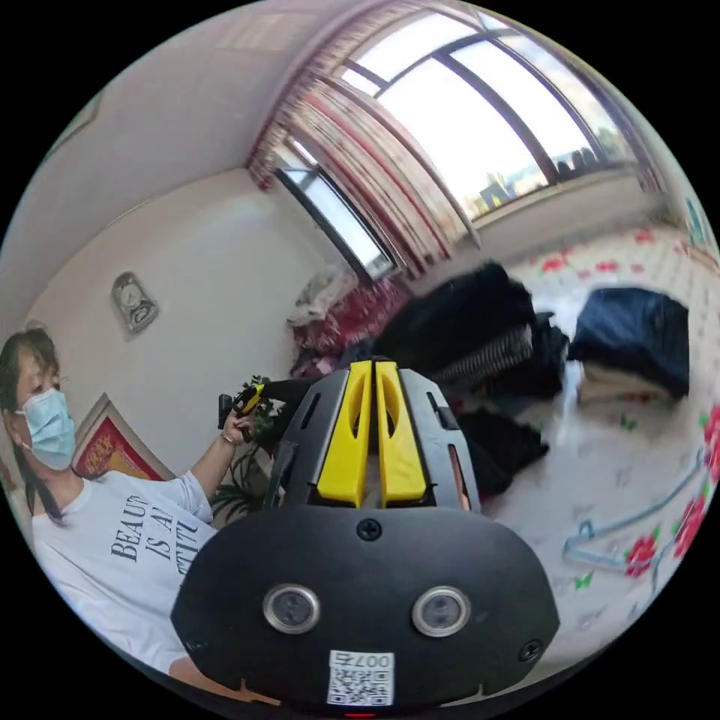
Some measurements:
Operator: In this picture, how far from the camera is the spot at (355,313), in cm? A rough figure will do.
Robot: 197 centimeters.
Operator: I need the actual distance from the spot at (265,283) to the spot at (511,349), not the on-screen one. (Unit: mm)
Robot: 2137 millimeters.
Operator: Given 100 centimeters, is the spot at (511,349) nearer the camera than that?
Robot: Yes.
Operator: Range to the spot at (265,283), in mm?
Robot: 1946 millimeters.
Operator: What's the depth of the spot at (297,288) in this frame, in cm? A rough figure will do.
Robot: 216 centimeters.
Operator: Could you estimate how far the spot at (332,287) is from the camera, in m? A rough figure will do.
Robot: 1.91 meters.
